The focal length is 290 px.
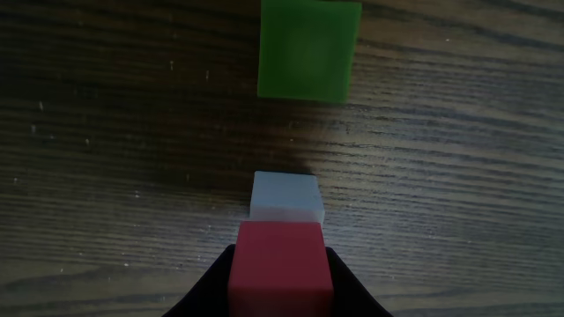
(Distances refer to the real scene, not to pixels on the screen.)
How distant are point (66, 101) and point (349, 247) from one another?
0.441ft

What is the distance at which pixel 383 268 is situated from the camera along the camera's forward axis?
141mm

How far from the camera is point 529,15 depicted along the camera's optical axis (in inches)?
3.83

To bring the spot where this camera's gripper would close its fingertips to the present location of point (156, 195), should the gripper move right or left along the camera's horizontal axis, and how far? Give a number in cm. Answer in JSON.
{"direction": "left", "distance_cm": 5.2}

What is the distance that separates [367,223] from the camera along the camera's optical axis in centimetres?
13.1

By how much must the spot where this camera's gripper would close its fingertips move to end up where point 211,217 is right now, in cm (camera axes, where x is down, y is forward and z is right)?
(-1.0, 3.2, -2.9)

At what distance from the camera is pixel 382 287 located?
0.481 feet

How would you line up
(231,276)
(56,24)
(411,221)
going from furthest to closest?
(411,221) → (56,24) → (231,276)

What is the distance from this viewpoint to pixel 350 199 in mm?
126

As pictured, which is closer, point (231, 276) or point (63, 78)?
point (231, 276)

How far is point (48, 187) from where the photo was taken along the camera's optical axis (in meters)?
0.12

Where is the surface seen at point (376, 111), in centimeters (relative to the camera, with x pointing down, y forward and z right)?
(-1.8, 11.0, 3.9)

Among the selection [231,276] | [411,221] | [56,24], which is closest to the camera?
[231,276]

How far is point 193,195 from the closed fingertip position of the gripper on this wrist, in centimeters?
4.9

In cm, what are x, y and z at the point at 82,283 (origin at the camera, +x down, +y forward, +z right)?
(6.4, 14.4, -9.9)

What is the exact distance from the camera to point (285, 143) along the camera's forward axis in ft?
0.38

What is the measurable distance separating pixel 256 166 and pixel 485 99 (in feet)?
0.30

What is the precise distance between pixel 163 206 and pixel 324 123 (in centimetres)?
7.8

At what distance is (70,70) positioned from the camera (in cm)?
10.3

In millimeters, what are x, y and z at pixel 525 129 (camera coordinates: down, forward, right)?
(-12, 113, 100)

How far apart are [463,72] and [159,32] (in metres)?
0.11

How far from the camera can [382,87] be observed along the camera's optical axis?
0.11 metres

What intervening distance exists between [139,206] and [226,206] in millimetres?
38

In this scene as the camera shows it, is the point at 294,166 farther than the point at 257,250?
Yes

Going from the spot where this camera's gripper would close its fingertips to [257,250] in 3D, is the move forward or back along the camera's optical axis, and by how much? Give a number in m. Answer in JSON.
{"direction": "back", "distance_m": 0.018}

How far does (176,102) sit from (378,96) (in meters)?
0.08

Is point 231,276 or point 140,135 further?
point 140,135
